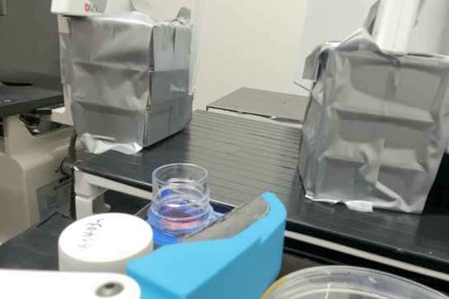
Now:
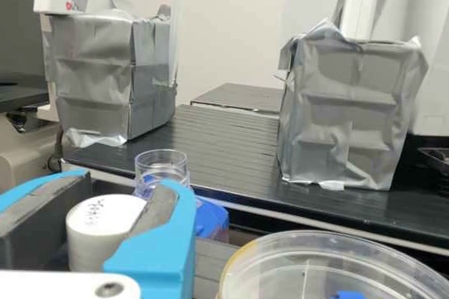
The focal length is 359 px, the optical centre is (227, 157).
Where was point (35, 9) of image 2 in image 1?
[52, 10]
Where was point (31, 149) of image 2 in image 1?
[44, 152]
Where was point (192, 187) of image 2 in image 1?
[211, 204]
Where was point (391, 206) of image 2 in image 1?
[423, 232]
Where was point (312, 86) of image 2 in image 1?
[343, 100]
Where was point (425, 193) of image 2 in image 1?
out of view
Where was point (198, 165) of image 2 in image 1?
[214, 177]
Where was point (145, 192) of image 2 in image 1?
[160, 209]
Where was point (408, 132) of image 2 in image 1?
[445, 152]
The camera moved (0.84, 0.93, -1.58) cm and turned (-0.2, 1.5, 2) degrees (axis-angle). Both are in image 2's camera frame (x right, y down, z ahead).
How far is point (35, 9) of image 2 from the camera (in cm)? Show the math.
In image 1: (52, 10)
Lens distortion: small
Corrected for the turn = (52, 10) rotated by (0.2, -1.5, -2) degrees = (35, 13)
Shift in y = 13 - 9 = 4 px, too small to triangulate
Depth ≈ 31.5 cm
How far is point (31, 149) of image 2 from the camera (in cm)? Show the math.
In image 1: (44, 152)
Lens distortion: small
Corrected for the turn = (44, 152) rotated by (0.2, -1.5, -2) degrees = (32, 157)
Shift in y = 157 - 149 = 8 px, too small to triangulate
Depth ≈ 42.0 cm
